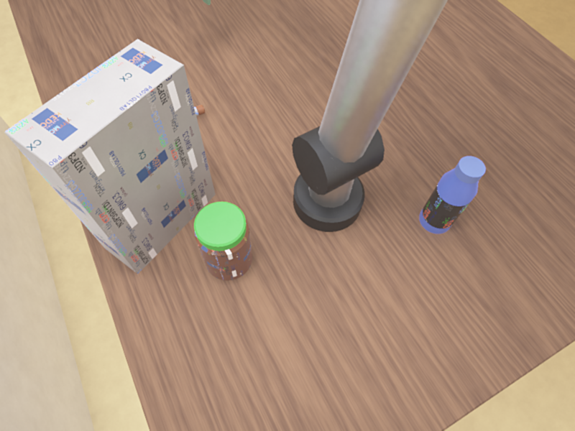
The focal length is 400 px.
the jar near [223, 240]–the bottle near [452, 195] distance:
27.6 cm
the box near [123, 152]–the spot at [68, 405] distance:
96.3 cm
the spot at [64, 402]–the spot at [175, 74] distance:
100.9 cm
